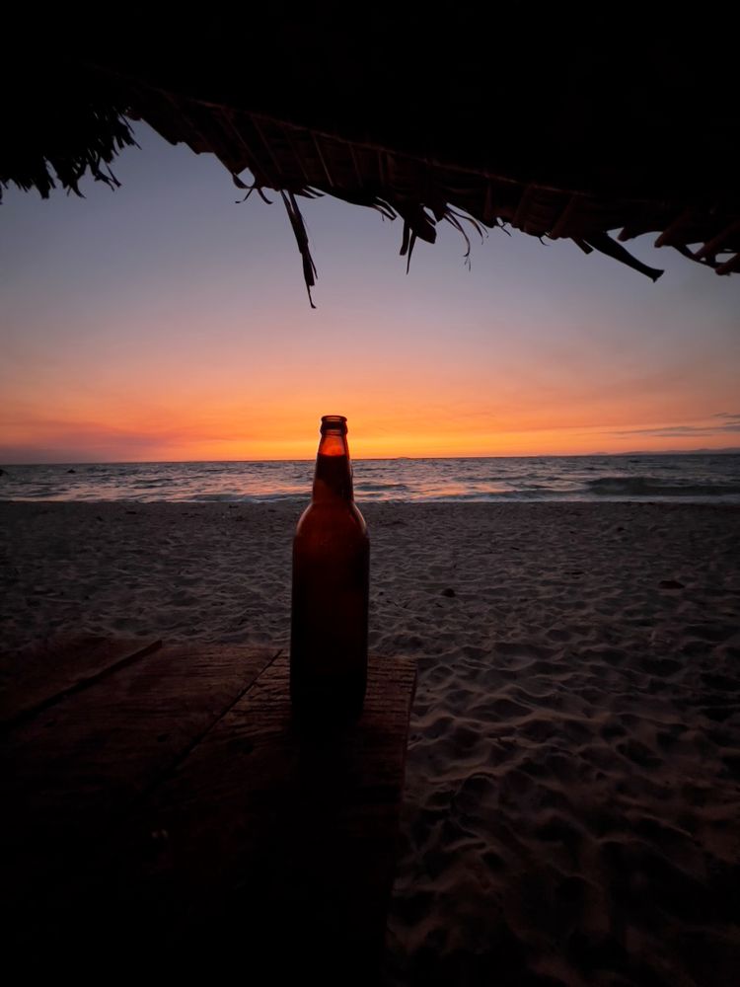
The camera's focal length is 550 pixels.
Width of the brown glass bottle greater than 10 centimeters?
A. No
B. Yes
A
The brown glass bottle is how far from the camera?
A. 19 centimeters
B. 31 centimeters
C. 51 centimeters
C
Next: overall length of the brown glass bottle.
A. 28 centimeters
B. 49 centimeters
A
